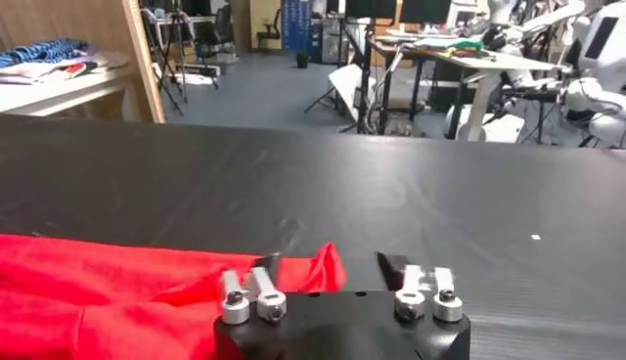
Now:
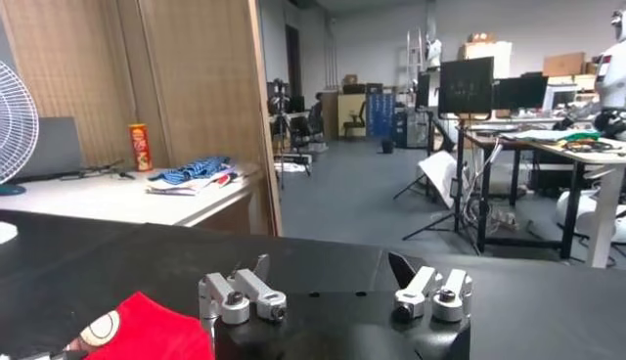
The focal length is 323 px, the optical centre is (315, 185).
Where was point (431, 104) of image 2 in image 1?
[341, 9]
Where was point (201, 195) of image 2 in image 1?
[39, 84]
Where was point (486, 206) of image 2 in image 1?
[386, 117]
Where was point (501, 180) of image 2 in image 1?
[404, 96]
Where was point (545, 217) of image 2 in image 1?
[436, 130]
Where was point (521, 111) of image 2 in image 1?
[427, 26]
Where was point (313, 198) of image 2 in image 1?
[219, 111]
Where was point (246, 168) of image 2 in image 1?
[112, 59]
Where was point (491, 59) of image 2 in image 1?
out of view
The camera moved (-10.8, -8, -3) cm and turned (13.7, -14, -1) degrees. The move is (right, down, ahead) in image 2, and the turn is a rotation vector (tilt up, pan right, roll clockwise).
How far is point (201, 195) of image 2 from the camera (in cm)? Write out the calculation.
Match in image 1: (39, 84)
Lens distortion: small
With the camera's turn undone = (39, 84) rotated by (-13.7, 14, 1) degrees = (162, 170)
Shift in x = 162 - 201 = -39 px
Pixels from centre = 162 - 315 = -153 px
Depth = (focal length * move right - pixels from centre * move ahead) / shift = (323 * (-10.8) - (-153) * (-3)) / (-39) = (-3488.4 - 459) / (-39) = -3947.4 / (-39) = 101.2 cm
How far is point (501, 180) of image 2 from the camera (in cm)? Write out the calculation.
Match in image 1: (404, 96)
Lens distortion: small
With the camera's turn undone = (404, 96) rotated by (-13.7, 14, 1) degrees = (493, 173)
Shift in x = 493 - 501 = -8 px, too small to triangulate
Estimated depth: about 344.4 cm
